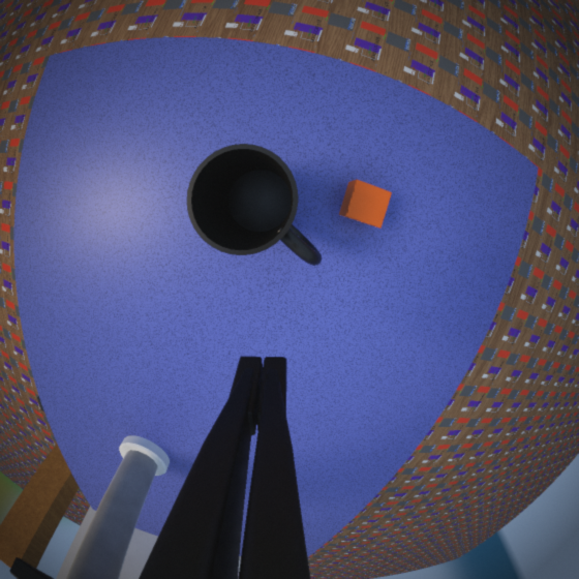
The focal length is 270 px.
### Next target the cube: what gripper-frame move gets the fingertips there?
Move the gripper 77 mm right, 73 mm up and 126 mm forward.

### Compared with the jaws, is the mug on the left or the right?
For the mug, it's left.

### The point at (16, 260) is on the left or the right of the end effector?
Left, judging by the image.

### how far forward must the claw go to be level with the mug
Estimated 155 mm.

